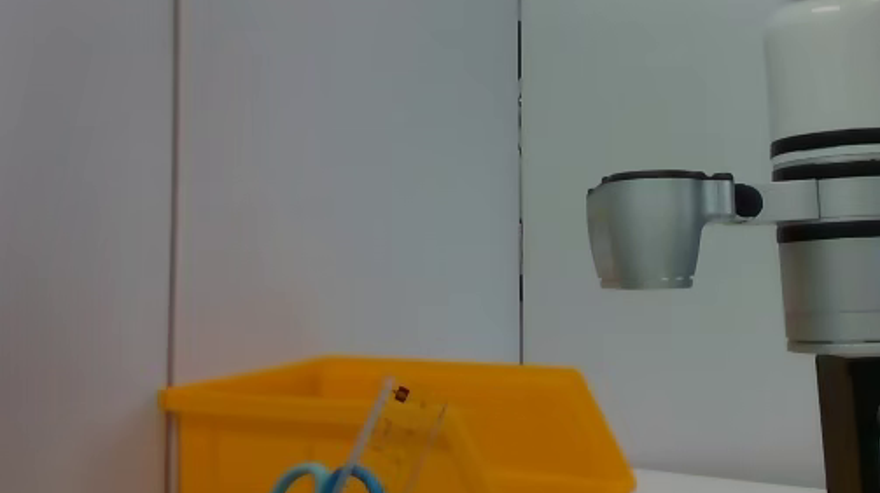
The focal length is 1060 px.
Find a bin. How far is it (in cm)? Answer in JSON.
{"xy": [509, 455], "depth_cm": 62.3}
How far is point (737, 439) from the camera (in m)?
0.86
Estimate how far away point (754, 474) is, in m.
0.85
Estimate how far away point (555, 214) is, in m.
0.93
